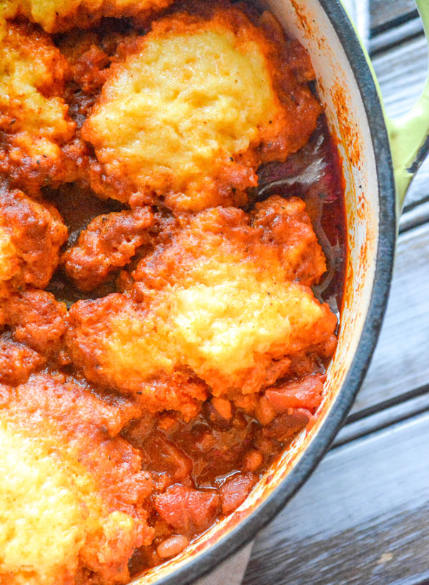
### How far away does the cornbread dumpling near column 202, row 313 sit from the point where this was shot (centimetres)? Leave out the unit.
31.3

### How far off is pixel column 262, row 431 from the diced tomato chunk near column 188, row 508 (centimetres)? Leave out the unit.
3.9

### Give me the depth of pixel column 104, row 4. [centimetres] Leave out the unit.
32.1

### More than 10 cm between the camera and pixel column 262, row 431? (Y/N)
Y

